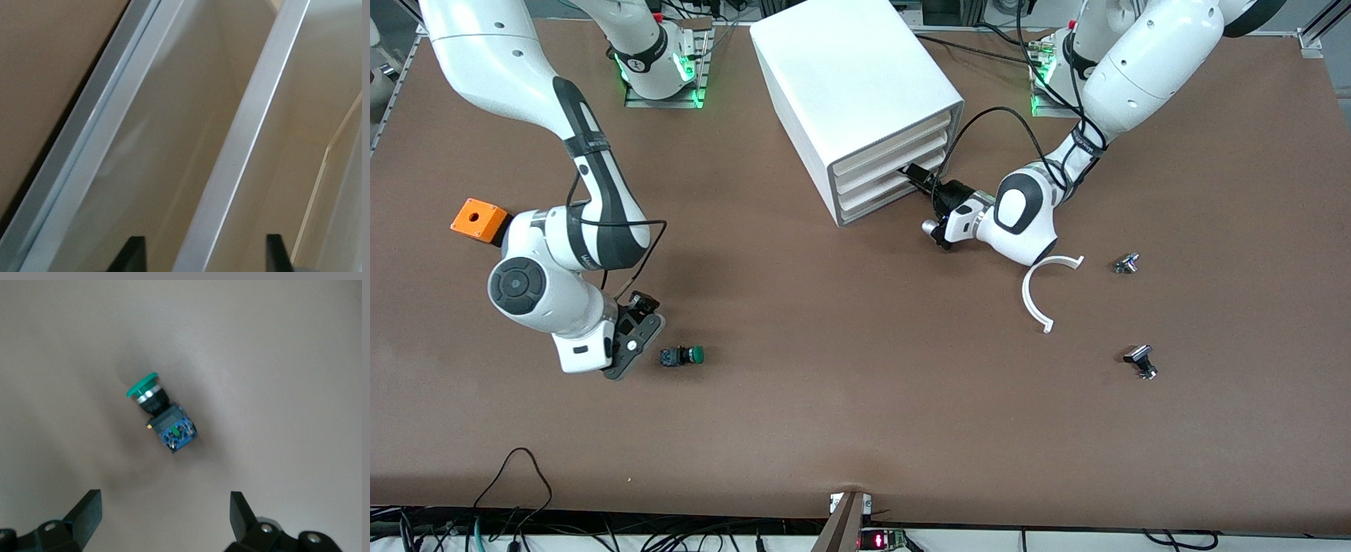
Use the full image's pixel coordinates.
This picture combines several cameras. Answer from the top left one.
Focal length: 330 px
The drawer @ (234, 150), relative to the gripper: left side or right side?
right
